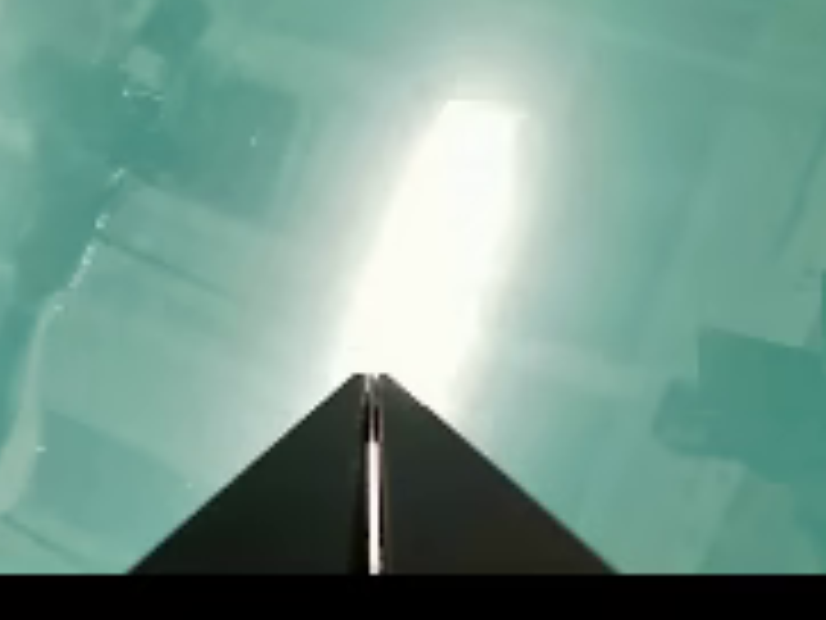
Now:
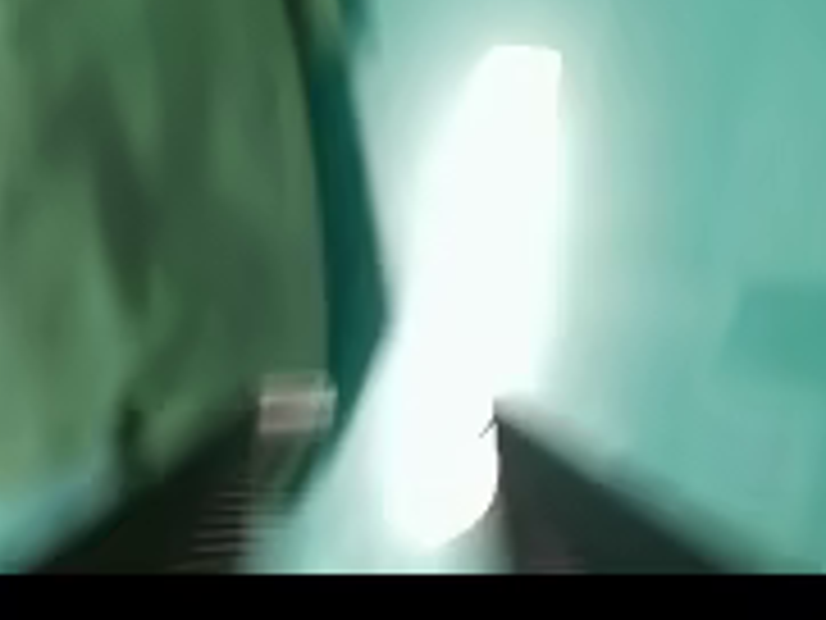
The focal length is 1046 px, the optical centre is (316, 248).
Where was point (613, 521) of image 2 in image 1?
on the gripper
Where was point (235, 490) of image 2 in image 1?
on the gripper
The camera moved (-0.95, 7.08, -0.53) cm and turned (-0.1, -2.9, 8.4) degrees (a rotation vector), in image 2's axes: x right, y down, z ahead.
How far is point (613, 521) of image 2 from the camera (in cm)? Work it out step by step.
In image 1: it moves with the camera, so can't triangulate
Estimated depth ≈ 11.2 cm
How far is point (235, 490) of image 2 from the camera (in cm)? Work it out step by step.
In image 1: it moves with the camera, so can't triangulate
Estimated depth ≈ 12.3 cm
